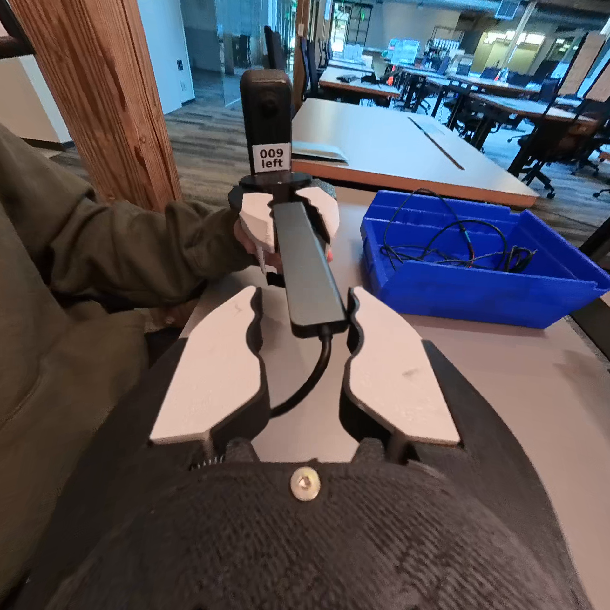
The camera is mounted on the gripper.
point (55,338) observed depth: 10.3 inches
depth reading for point (565,308): 14.1 inches
closest to lens, point (111,341) or point (339,13): point (111,341)
point (229,390) depth: 2.9 inches
more distant: point (377,226) or point (411,312): point (377,226)
